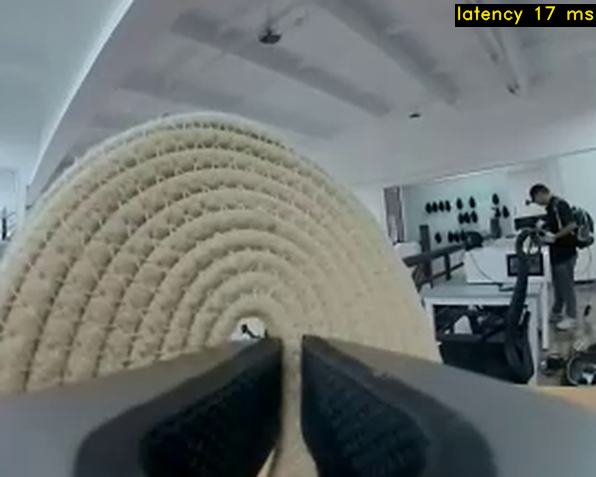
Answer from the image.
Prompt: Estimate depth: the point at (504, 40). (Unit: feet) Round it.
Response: 11ft

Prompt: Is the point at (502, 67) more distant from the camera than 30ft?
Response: nope

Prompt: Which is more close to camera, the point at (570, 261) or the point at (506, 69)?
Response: the point at (570, 261)

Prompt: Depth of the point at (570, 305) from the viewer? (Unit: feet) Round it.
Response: 10ft

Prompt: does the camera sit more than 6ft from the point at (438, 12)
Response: yep

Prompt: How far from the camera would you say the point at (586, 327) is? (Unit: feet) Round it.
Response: 9ft

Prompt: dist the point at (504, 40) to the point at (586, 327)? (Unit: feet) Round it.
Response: 11ft

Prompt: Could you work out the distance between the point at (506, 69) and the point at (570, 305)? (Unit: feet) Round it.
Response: 11ft

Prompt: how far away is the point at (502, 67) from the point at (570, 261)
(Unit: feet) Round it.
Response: 9ft

